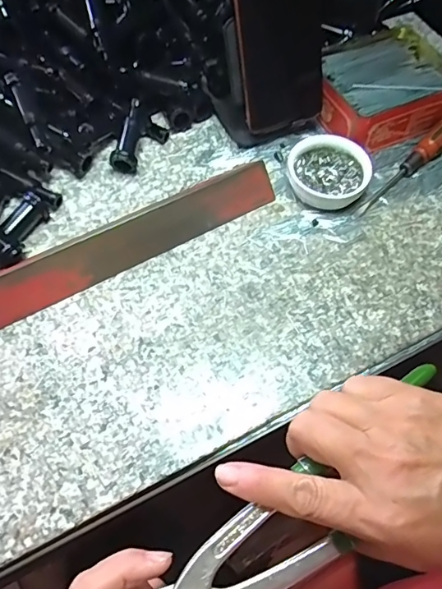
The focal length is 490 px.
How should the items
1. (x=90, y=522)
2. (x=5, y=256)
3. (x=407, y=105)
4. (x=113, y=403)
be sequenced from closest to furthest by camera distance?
(x=90, y=522), (x=113, y=403), (x=5, y=256), (x=407, y=105)

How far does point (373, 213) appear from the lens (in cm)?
44.3

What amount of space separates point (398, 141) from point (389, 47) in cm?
10.7

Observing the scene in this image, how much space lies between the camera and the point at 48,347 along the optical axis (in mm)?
375

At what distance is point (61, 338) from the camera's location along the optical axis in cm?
37.9

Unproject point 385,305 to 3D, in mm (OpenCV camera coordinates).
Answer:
(136, 9, 394)

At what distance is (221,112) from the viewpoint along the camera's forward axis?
496mm

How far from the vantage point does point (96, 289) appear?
1.316 feet

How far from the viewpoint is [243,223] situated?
1.435 feet

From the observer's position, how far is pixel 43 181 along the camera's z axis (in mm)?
461

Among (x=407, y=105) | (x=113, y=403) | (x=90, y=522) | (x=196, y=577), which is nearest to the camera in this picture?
(x=196, y=577)

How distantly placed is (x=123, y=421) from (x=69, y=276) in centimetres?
12.6

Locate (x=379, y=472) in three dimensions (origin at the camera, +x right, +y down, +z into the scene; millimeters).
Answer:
(71, 80, 209)

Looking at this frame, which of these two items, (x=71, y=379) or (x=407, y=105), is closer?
(x=71, y=379)

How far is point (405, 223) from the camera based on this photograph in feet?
1.439

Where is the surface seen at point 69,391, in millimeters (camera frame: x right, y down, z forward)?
(-109, 71, 357)

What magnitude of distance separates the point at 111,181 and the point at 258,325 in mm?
197

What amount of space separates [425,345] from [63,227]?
0.320 metres

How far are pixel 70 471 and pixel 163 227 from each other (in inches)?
8.08

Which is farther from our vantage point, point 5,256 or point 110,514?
point 5,256

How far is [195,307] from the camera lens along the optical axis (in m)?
0.393

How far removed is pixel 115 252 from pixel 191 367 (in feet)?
0.385
